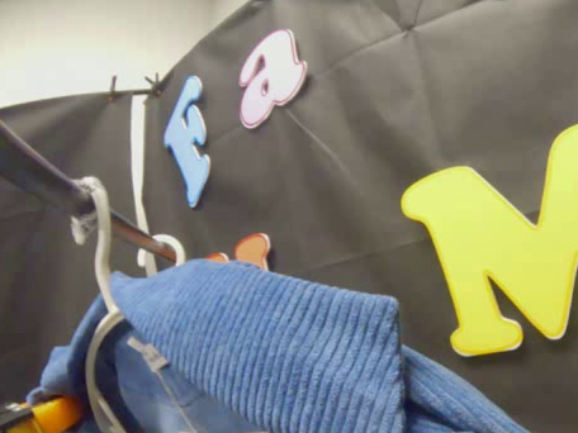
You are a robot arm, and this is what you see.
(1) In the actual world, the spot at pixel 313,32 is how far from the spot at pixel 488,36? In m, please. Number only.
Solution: 0.40
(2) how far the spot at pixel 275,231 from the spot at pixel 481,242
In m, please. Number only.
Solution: 0.44
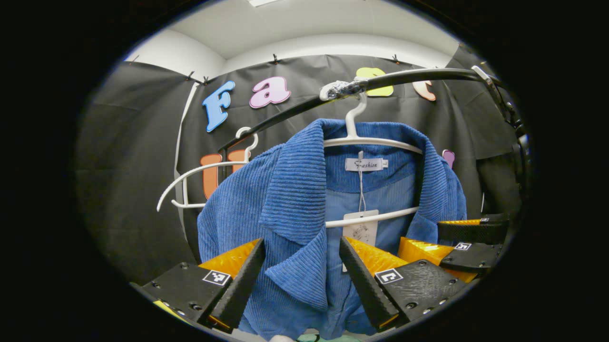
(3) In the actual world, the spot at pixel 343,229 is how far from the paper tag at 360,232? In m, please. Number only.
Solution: 0.02
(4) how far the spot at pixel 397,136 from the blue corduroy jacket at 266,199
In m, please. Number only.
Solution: 0.15
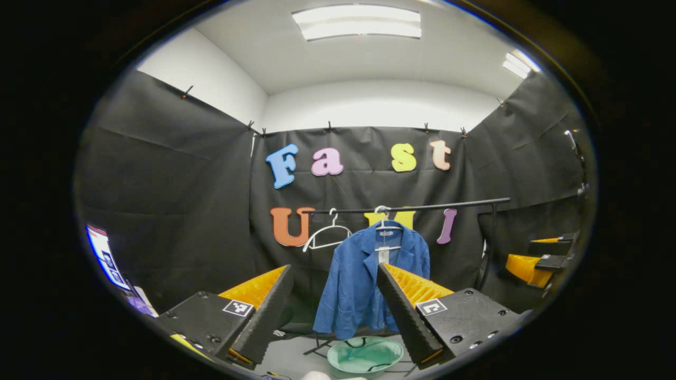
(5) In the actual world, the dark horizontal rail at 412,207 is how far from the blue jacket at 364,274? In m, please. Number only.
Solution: 0.32
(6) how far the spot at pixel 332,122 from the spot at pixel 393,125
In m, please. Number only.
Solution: 0.48
